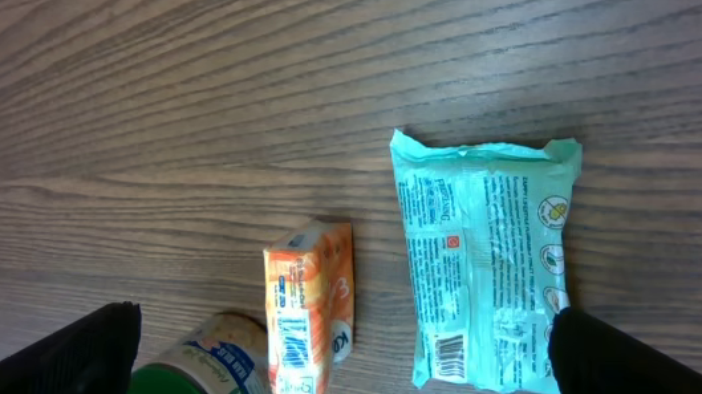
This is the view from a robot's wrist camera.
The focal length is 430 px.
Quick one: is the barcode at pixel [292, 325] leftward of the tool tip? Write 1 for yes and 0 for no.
1

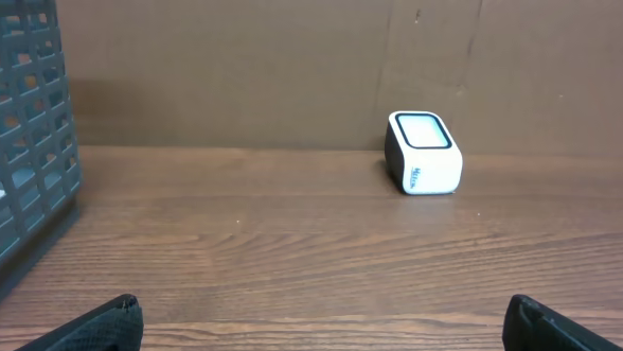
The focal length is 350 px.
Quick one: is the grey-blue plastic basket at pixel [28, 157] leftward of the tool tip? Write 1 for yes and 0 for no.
1

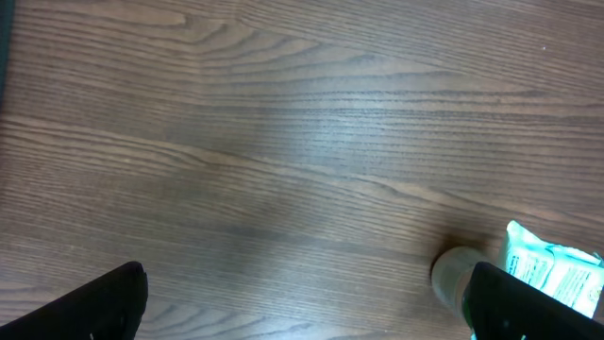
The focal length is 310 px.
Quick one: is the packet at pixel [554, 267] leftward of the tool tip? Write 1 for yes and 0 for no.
0

